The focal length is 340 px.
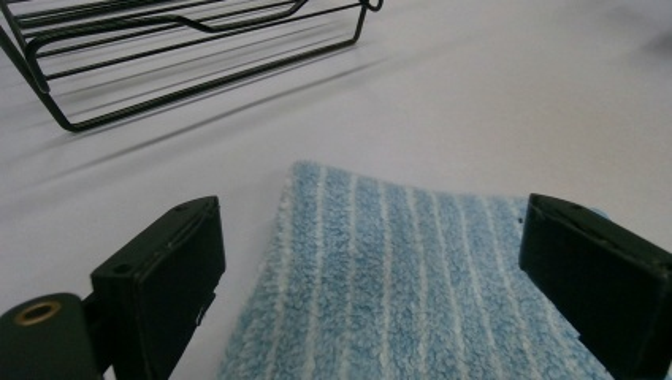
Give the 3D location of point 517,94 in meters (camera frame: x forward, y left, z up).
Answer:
(0.258, -0.138, 0.072)

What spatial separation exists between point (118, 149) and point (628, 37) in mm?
471

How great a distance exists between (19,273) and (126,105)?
0.326 feet

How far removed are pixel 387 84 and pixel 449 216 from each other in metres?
0.108

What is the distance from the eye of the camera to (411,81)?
246mm

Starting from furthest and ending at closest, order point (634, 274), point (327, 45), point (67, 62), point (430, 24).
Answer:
point (430, 24) > point (327, 45) > point (67, 62) > point (634, 274)

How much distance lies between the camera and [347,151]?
0.196 metres

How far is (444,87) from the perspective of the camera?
0.248 m

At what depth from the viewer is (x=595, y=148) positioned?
0.766ft

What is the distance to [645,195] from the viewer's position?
0.212m

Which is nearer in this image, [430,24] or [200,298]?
[200,298]

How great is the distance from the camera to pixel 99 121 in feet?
0.588

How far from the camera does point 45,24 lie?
220 millimetres

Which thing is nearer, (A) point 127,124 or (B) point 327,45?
(A) point 127,124

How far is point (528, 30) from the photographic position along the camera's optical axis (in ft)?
1.071

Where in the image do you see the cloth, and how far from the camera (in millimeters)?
(412, 277), 155 millimeters

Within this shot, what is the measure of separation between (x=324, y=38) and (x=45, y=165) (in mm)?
193

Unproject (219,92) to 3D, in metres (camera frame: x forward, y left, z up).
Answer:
(0.208, 0.070, 0.059)
